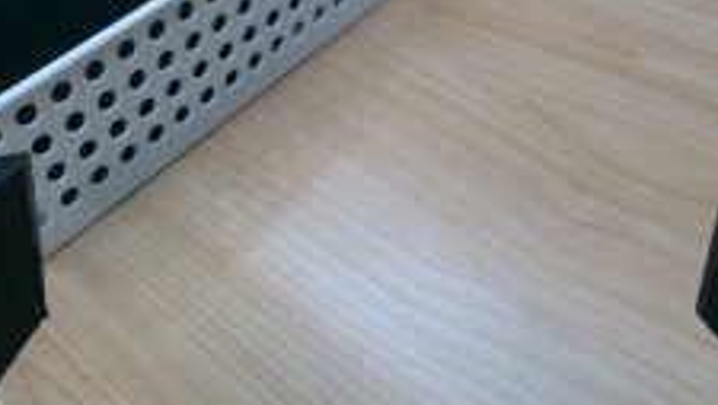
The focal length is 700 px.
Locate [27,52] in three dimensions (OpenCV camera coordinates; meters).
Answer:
(-0.160, -0.072, 0.317)

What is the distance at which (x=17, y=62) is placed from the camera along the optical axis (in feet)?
1.024

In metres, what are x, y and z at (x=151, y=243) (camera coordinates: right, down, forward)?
(-0.086, 0.017, 0.281)

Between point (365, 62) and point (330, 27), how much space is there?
0.085 feet

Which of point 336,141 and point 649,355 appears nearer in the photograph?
point 649,355

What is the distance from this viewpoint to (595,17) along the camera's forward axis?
35.8 centimetres

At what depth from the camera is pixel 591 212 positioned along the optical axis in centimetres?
27.9

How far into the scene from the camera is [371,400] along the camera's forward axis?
23.4 centimetres

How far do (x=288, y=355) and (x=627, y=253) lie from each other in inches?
5.07

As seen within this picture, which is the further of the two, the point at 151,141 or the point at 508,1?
the point at 508,1

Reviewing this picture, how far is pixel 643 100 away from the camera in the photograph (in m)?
0.318

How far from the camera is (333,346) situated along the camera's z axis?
0.247 metres

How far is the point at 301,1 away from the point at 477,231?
0.137 metres

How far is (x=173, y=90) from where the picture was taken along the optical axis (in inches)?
11.79

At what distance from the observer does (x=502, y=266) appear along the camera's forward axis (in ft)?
0.868

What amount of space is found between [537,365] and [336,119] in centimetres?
14.3

